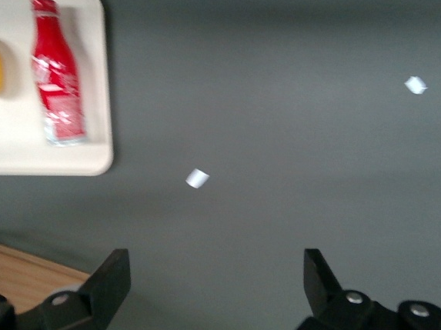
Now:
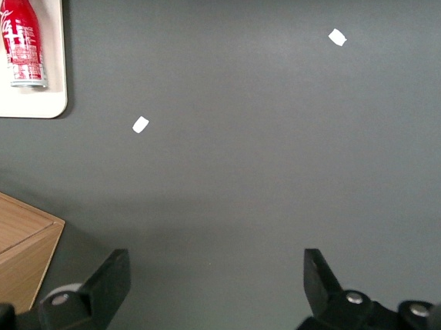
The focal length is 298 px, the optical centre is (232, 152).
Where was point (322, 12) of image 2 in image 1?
[400, 57]
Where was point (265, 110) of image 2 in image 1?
[333, 161]
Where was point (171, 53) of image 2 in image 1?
[233, 100]
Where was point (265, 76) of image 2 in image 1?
[335, 126]
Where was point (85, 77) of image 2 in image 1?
[132, 126]
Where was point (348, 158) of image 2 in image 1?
[412, 207]
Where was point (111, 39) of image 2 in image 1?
[164, 83]
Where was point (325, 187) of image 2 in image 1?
[388, 236]
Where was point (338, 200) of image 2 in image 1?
[399, 249]
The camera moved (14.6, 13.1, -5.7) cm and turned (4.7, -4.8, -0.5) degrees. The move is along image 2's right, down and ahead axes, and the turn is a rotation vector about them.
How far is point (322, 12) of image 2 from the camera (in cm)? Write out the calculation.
Same point in image 1: (400, 57)
Lens distortion: small
With the camera's turn undone = (400, 57) rotated by (-4.7, 4.8, 0.5) degrees = (431, 81)
Shift in x = 431 - 322 = 109 px
Pixels from centre = 431 - 232 = 199 px
Depth = (focal length · move right - pixels from centre · move ahead) / shift = (298 · 14.6 - 199 · (-5.7)) / 109 = (4350.8 - (-1134.3)) / 109 = 5485.1 / 109 = 50.3 cm
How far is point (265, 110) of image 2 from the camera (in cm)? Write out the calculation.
Same point in image 1: (333, 161)
Lens distortion: small
With the camera's turn undone = (333, 161) rotated by (-4.7, 4.8, 0.5) degrees = (362, 187)
Shift in x = 362 - 265 = 97 px
Pixels from centre = 362 - 232 = 130 px
Depth = (focal length · move right - pixels from centre · move ahead) / shift = (298 · 14.6 - 130 · (-5.7)) / 97 = (4350.8 - (-741)) / 97 = 5091.8 / 97 = 52.5 cm
